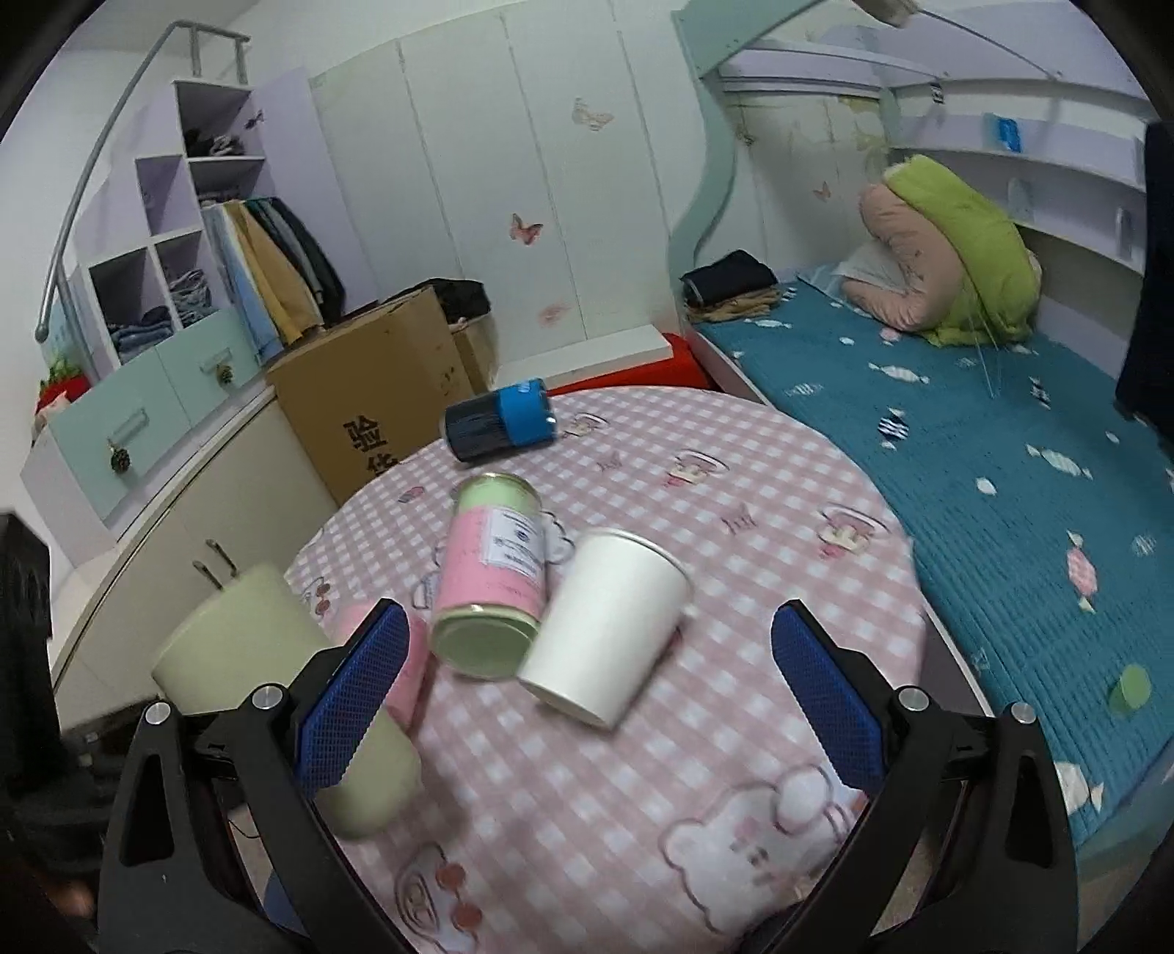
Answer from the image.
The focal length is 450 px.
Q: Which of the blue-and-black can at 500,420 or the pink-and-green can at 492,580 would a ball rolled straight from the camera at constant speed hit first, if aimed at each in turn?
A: the pink-and-green can
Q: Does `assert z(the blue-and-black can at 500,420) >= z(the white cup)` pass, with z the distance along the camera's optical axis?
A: yes
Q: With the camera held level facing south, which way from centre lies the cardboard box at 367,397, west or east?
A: east
